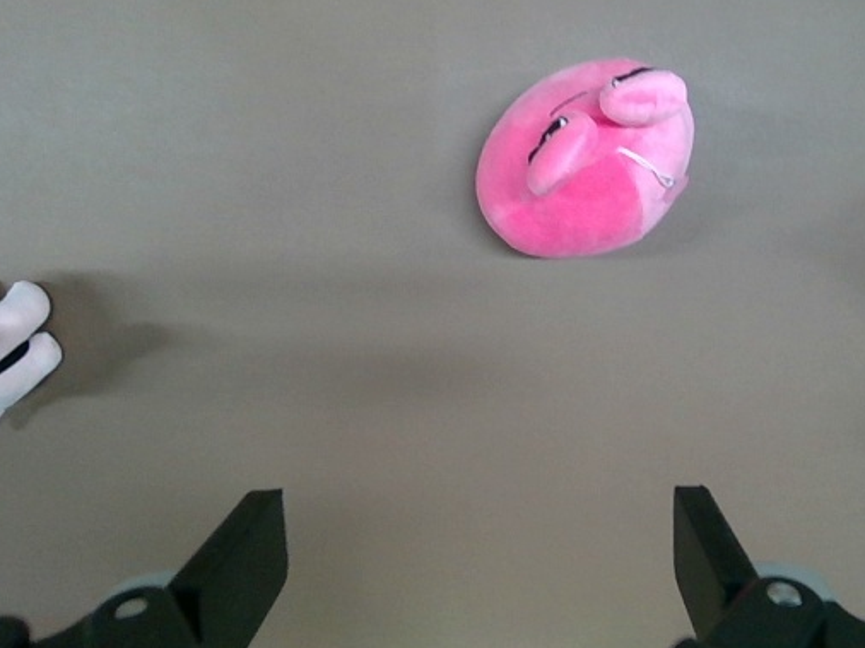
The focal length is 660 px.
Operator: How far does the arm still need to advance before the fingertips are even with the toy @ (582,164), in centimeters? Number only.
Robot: 32.9
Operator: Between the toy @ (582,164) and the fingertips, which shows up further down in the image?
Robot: the fingertips
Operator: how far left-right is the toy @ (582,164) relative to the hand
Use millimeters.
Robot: right 56
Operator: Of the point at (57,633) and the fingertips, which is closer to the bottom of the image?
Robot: the point at (57,633)
